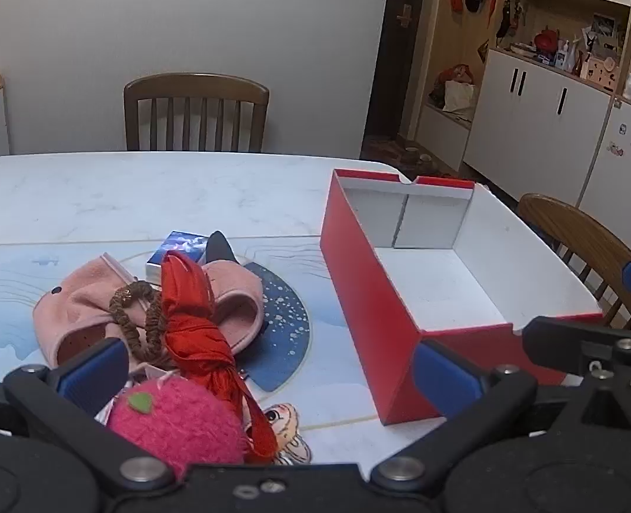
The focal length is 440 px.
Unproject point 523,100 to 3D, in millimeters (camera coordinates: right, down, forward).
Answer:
(1200, -864, 2183)

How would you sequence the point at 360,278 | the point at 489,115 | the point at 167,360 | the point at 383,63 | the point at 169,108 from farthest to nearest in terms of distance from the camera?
the point at 383,63, the point at 489,115, the point at 169,108, the point at 360,278, the point at 167,360

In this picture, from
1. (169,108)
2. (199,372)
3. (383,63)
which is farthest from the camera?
(383,63)

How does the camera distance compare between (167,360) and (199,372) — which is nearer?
(199,372)

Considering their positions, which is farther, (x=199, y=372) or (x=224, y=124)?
(x=224, y=124)

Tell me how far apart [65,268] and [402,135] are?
3190mm

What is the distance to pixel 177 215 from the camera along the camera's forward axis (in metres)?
0.572

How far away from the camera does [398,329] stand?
316 millimetres

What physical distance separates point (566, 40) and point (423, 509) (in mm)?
2901

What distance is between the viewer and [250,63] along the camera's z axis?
1306mm

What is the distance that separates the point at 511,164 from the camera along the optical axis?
2.337 metres

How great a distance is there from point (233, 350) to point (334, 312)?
13.6 cm

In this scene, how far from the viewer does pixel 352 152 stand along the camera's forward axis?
1613 millimetres

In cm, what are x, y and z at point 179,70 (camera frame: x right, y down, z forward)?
(-42.3, -58.7, 124.3)

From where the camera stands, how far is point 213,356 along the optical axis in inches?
12.26

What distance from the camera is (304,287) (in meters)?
0.485

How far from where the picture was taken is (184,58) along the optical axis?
122.6 cm

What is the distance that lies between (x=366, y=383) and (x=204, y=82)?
111.1 cm

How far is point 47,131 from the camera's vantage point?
119.0 cm

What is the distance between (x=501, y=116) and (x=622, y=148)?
0.888m

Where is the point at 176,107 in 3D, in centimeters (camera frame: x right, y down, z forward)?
(-43.2, -46.9, 127.0)

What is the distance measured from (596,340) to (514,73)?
8.498 feet

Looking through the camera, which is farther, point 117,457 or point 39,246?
point 39,246
